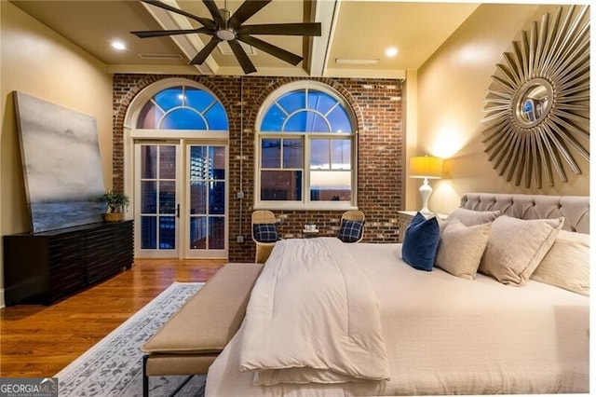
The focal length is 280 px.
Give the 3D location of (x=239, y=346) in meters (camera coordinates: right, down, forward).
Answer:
(-0.29, 0.73, 1.38)

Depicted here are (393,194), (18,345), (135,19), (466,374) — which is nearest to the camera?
(466,374)

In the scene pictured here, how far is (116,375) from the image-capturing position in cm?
189

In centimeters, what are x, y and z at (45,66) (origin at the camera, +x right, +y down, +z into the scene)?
(-319, -166, 351)

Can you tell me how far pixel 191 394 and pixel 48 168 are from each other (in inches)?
129

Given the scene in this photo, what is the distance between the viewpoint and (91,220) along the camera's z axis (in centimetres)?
397

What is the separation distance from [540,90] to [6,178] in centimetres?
523

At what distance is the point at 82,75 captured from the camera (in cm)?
410

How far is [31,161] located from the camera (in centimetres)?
318

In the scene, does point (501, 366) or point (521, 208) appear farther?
point (521, 208)

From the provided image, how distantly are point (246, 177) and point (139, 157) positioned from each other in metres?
1.98

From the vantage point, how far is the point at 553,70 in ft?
6.82

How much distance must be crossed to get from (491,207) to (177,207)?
4617 mm

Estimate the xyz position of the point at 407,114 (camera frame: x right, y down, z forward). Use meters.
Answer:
(1.83, -1.41, 4.65)

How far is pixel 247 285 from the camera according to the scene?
2.18m

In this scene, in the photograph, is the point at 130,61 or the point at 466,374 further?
the point at 130,61

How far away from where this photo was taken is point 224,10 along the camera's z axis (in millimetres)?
2412

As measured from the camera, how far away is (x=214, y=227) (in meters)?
5.05

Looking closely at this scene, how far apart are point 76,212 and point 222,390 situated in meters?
3.60

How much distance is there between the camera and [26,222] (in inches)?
127

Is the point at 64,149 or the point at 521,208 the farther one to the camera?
the point at 64,149

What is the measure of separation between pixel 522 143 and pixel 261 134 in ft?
12.0

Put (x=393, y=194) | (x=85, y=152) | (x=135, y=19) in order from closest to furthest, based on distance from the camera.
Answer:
(x=135, y=19) < (x=85, y=152) < (x=393, y=194)
